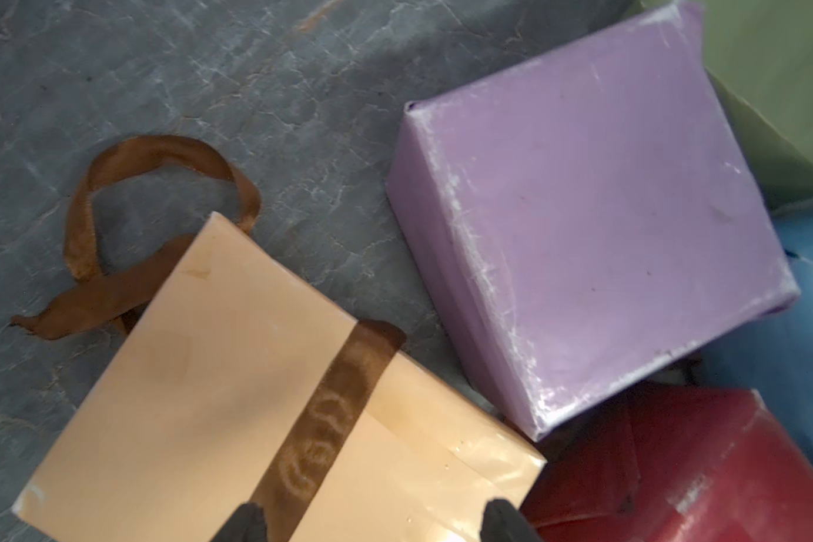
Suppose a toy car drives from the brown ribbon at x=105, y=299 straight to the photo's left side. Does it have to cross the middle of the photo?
No
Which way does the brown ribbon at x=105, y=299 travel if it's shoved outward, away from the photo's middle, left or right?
Left
